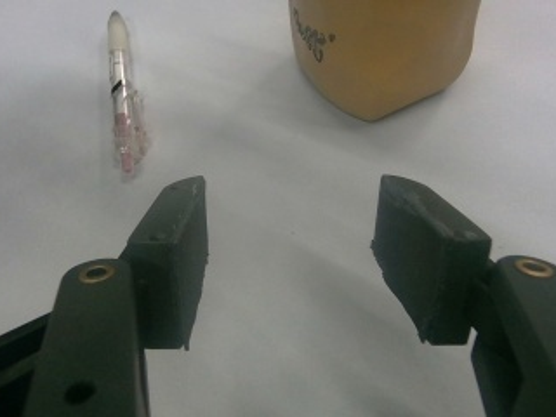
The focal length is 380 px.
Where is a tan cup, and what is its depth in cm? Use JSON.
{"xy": [381, 49], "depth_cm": 13.7}
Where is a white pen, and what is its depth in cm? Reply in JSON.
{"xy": [131, 141], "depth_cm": 18.0}
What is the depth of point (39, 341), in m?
0.067
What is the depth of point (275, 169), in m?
0.164
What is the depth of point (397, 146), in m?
0.159
